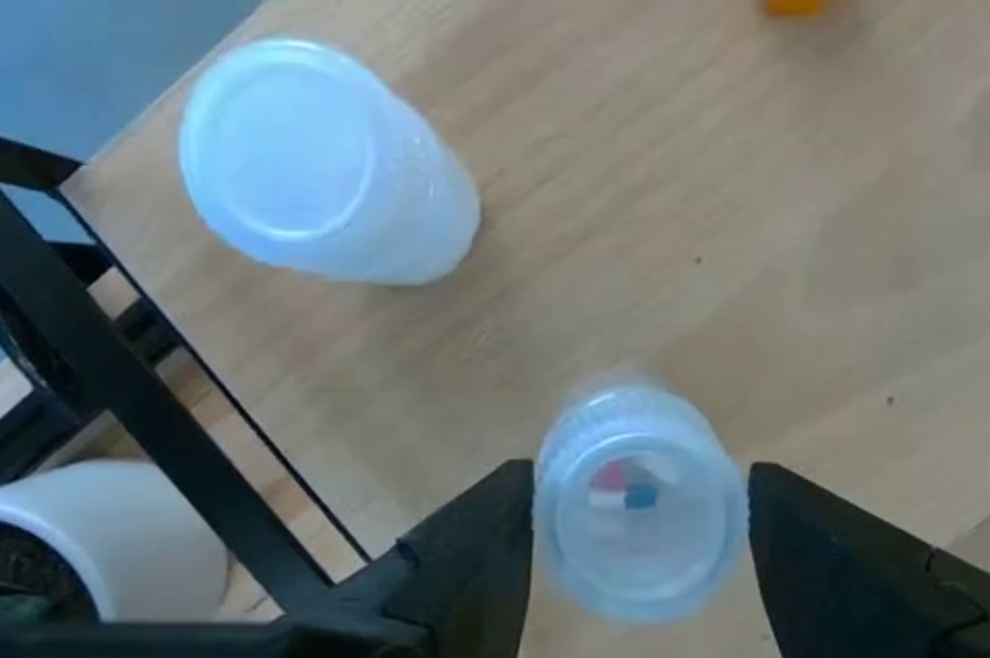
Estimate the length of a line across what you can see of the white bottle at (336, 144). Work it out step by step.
True size ≈ 3.2 cm
Edges: (306, 271), (357, 60)
Size in pixels = sqrt((357 - 306)^2 + (271 - 60)^2) = 217 px
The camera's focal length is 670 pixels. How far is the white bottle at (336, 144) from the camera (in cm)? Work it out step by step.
Depth = focal length * true size / size in pixels = 670 * 3.2 / 217 = 9.9 cm
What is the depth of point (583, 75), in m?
0.150
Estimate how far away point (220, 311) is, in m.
0.156
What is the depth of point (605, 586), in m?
0.095
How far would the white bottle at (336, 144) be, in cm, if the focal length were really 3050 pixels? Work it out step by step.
Depth = focal length * true size / size in pixels = 3050 * 3.2 / 217 = 45.0 cm
